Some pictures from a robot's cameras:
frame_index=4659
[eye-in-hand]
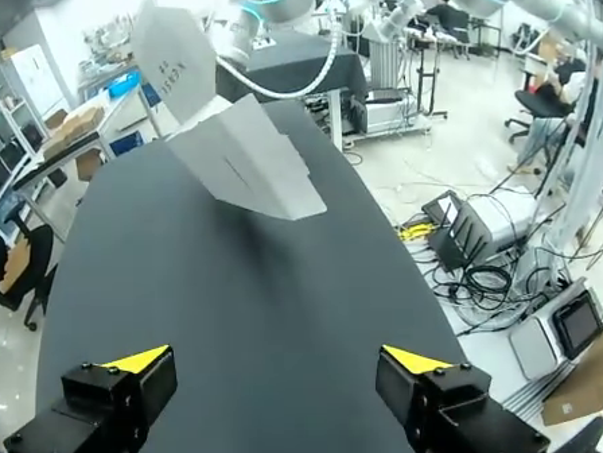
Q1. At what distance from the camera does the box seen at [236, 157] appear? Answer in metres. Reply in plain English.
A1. The range from the camera to the box seen at [236, 157] is 0.266 m.

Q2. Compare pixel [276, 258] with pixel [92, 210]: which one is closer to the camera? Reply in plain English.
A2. Pixel [276, 258] and pixel [92, 210] differ in depth, and the closer of them is pixel [276, 258].

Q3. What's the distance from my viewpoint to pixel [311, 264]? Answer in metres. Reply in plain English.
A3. Pixel [311, 264] sits 0.412 m from the camera.

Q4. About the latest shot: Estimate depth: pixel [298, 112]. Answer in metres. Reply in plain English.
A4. Pixel [298, 112] lies at roughly 0.753 m from the camera.

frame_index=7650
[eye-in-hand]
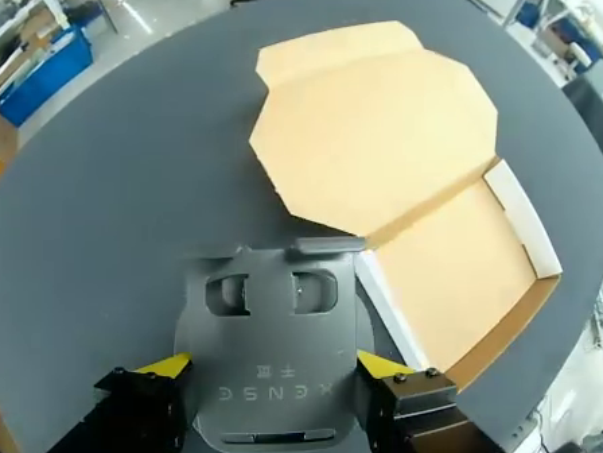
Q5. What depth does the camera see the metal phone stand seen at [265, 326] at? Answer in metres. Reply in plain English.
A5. From the lens, the metal phone stand seen at [265, 326] is about 0.094 m away.

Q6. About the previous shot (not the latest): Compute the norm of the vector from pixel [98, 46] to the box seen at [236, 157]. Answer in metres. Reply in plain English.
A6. The box seen at [236, 157] lies at a distance from pixel [98, 46] of about 5.108 m.

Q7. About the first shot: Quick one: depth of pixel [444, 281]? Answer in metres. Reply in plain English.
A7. Pixel [444, 281] appears at a camera distance of 1.052 m.

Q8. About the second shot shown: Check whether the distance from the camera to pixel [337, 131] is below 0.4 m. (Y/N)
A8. Y.

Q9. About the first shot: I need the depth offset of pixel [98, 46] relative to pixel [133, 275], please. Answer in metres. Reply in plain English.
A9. The camera's distance to pixel [98, 46] is greater than its distance to pixel [133, 275] by 2.578 m.

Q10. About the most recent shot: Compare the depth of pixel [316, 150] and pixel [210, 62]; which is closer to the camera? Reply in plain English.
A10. Pixel [316, 150] and pixel [210, 62] differ in depth, and the closer of them is pixel [316, 150].

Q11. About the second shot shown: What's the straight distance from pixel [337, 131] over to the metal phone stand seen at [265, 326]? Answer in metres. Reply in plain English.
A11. The actual distance between pixel [337, 131] and the metal phone stand seen at [265, 326] is close to 0.168 m.

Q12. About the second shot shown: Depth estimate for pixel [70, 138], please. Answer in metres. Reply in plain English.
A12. The distance from the camera to pixel [70, 138] is 0.272 m.

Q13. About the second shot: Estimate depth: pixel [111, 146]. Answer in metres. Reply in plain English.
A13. Seen from the camera, pixel [111, 146] lies at a depth of 0.268 m.

